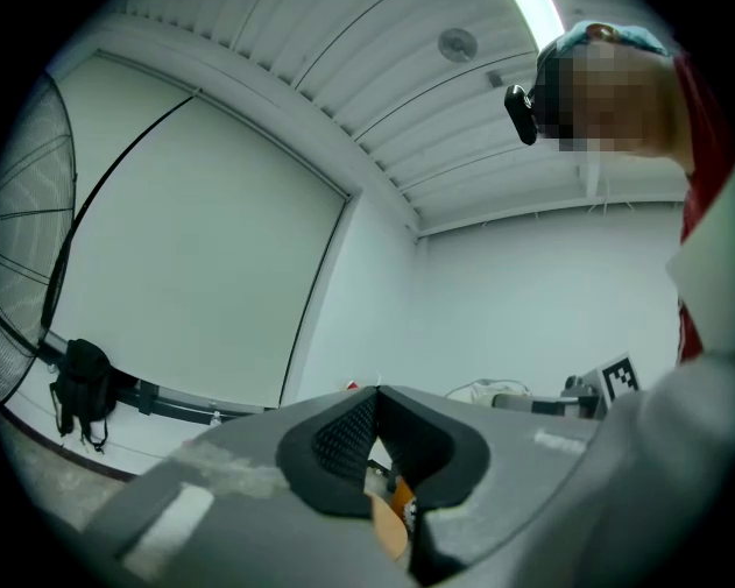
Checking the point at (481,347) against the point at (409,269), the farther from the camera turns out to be the point at (409,269).
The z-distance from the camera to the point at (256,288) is 3.4 feet.
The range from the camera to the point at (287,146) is 3.8 feet.
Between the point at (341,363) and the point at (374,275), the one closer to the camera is the point at (341,363).
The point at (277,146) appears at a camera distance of 3.7 feet.
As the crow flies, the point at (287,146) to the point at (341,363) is 6.1 feet.
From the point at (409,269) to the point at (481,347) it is 3.7 feet.
